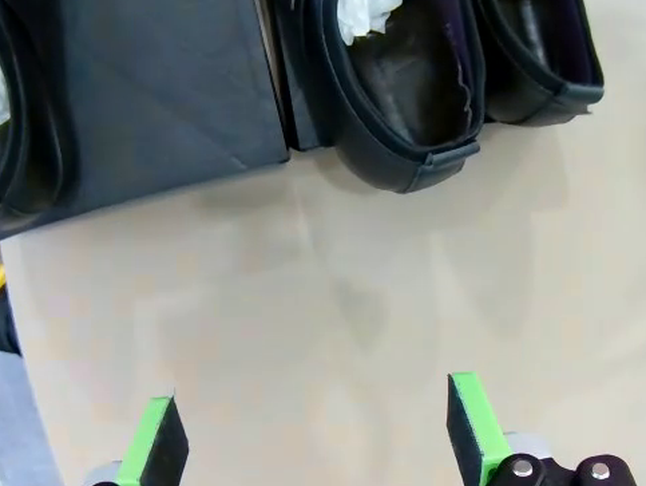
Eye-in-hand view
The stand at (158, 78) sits 10.8 inches from the camera.
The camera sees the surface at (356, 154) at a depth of 9.4 inches.
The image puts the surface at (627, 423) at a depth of 14.8 inches.
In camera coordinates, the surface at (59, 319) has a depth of 13.5 inches.
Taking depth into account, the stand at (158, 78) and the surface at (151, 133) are 1.4 inches apart.
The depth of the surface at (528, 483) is 3.3 inches.
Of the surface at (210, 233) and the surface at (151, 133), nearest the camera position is the surface at (151, 133).
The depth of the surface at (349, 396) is 14.1 inches.
